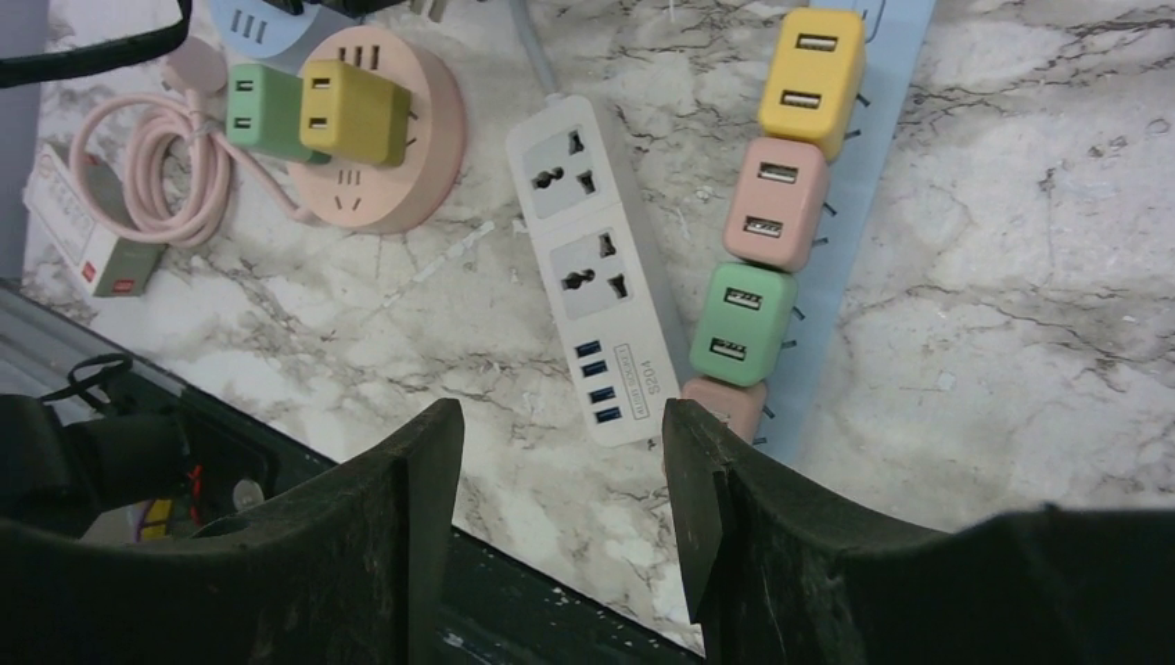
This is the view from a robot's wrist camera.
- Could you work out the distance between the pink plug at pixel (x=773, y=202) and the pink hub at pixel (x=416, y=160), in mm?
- 194 millimeters
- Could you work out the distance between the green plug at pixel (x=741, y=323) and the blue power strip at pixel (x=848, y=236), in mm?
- 64 millimeters
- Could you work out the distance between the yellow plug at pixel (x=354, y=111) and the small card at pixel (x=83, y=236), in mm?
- 296 millimeters
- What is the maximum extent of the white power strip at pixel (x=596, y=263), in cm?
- It's about 15.9 centimeters long.
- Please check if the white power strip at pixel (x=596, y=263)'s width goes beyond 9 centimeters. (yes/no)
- No.
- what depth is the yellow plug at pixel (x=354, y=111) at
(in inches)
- Estimated at 10.9 inches.
